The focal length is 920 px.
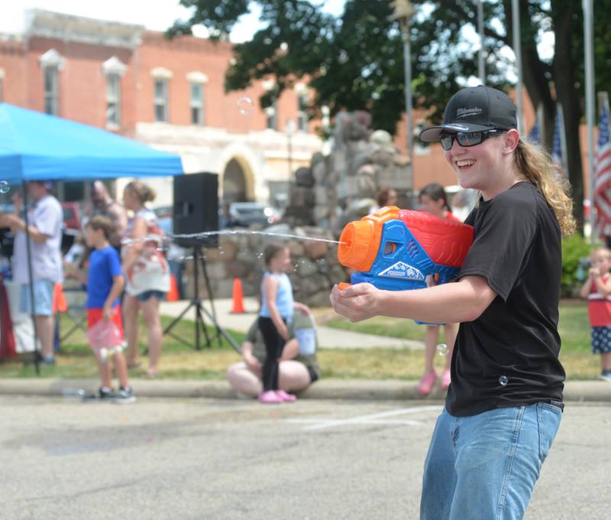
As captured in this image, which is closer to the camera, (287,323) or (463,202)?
(287,323)

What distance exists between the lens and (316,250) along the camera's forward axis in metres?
14.7

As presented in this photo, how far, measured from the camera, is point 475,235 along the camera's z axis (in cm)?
267

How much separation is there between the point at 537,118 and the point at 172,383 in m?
17.4

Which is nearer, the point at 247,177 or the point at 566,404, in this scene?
the point at 566,404

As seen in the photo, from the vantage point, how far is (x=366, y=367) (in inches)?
356

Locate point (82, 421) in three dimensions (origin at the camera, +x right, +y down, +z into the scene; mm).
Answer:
(-1758, 1276, 7293)

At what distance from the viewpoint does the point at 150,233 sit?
9.02 metres

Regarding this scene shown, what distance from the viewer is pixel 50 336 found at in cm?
1007

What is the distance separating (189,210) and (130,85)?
112 feet

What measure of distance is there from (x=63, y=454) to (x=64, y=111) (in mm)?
36249

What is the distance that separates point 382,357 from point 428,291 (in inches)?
286

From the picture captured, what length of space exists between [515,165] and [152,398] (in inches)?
247

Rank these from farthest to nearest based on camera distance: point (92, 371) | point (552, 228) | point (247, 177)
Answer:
point (247, 177) > point (92, 371) > point (552, 228)

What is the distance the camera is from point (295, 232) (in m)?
16.1

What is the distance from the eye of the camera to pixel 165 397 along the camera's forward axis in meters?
8.51

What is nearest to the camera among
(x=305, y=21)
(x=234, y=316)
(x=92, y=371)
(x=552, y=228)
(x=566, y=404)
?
(x=552, y=228)

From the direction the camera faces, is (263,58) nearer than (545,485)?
No

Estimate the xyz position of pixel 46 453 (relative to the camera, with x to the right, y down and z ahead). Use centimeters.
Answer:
(-171, 128, 611)

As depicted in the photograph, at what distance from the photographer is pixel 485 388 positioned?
263cm

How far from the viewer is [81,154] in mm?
9461

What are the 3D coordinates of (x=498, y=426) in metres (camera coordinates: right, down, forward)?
(0.54, 0.46, 2.57)

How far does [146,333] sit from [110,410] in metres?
4.91
